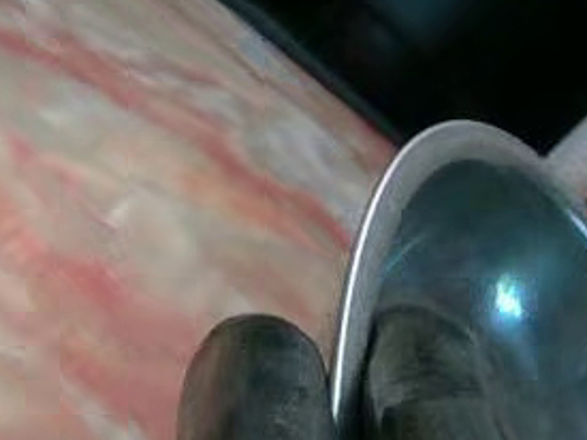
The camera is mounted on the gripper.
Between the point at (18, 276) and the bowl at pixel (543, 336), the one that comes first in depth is the bowl at pixel (543, 336).
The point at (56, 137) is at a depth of 41.6 centimetres.
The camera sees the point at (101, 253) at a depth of 36.1 centimetres.
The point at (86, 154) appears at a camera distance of 42.3 centimetres.
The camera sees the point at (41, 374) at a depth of 27.7 centimetres.
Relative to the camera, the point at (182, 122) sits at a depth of 54.8 centimetres.
